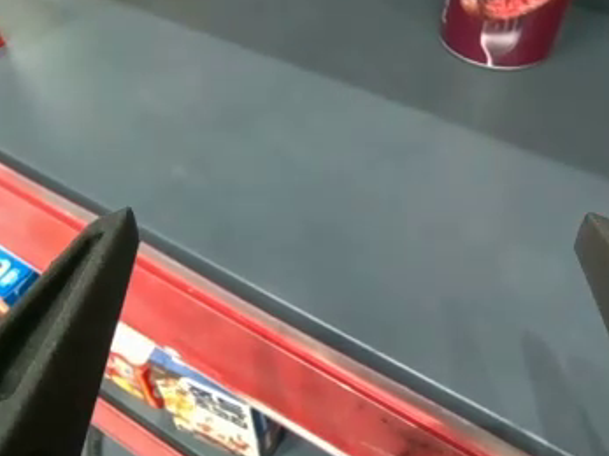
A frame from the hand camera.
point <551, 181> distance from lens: 30.3 cm
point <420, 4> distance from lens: 40.7 cm
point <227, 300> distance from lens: 25.3 cm
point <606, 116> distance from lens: 33.6 cm
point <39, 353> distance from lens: 8.3 cm
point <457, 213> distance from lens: 28.7 cm
